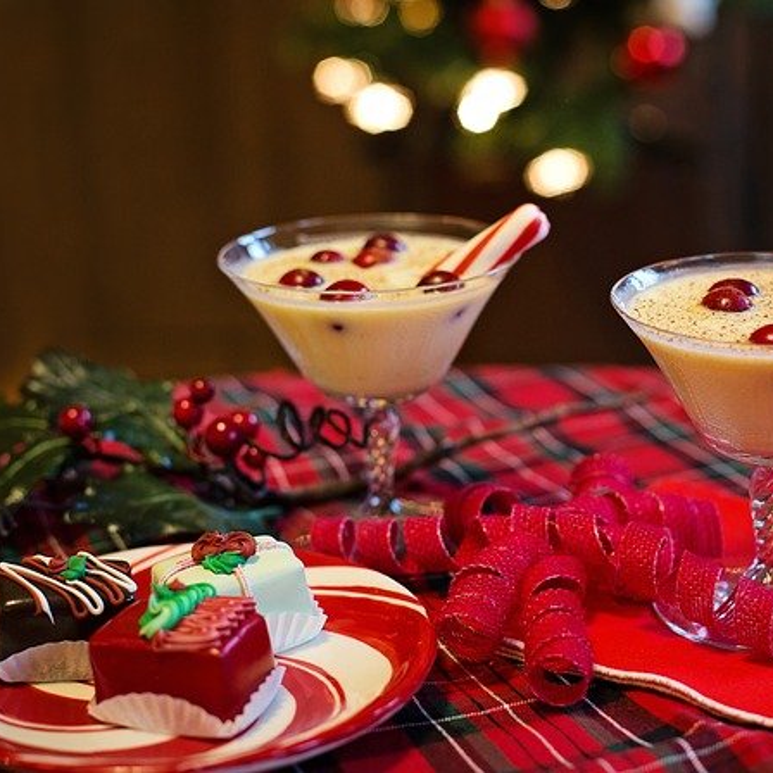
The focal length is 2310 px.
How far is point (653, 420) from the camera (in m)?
0.917
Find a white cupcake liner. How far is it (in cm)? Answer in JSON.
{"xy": [183, 711], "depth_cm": 62.0}
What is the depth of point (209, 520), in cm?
77.9
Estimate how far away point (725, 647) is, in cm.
68.8
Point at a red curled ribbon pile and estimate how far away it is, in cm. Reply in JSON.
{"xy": [559, 568], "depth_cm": 70.1}
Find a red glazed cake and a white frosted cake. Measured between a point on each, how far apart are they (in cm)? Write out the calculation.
Red glazed cake: pixel (185, 665), depth: about 61.6 cm
White frosted cake: pixel (251, 580), depth: about 65.7 cm
Offset across the image: about 2.4 cm
Depth offset = 65.7 - 61.6 = 4.1 cm
Distance = sqrt(offset across the image^2 + depth offset^2) = sqrt(2.4^2 + 4.1^2) = 4.8 cm
